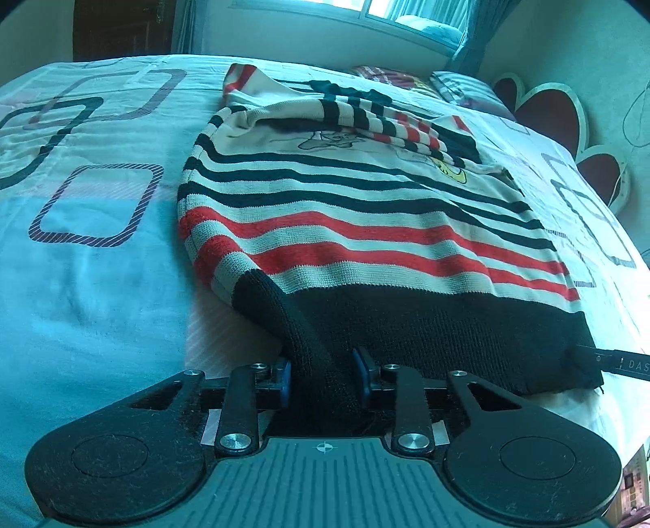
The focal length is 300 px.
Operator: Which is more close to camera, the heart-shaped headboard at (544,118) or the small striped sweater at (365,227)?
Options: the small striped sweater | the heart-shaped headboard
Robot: the small striped sweater
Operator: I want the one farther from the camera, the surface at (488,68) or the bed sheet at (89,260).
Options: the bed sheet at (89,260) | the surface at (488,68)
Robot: the surface at (488,68)
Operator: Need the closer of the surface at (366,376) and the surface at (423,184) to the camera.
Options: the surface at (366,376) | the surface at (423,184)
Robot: the surface at (366,376)
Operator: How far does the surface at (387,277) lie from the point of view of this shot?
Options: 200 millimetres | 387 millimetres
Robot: 200 millimetres
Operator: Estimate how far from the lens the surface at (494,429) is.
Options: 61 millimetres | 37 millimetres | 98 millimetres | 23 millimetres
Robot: 61 millimetres
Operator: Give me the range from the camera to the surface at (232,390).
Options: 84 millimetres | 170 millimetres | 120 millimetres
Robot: 84 millimetres
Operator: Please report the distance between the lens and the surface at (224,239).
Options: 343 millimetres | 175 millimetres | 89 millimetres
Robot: 175 millimetres
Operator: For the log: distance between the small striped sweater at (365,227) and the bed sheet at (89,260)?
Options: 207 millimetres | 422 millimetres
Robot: 207 millimetres
